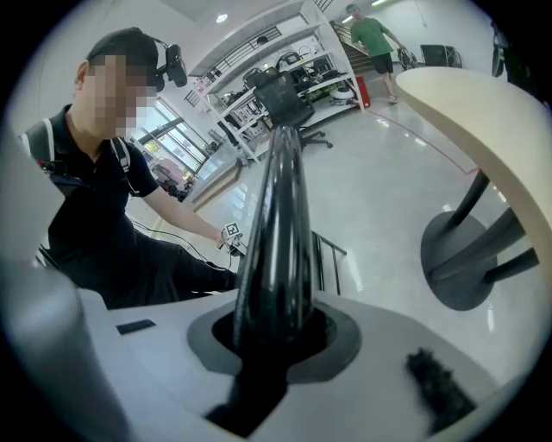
Q: Estimate depth: the spot at (245, 148). Report lengths in m. Round it. Digits only.
A: 2.0
Q: Could you estimate how far the spot at (229, 219) is from the camera (m)? Round it. Digits only.
A: 1.8
Q: How far do you reckon the spot at (341, 187) is from the spot at (229, 219) (m)? Round it. Digits only.
A: 1.5
Q: Now find how far the spot at (350, 269) is from the spot at (310, 137). Report lengths in m. Round it. Digits only.
A: 1.7
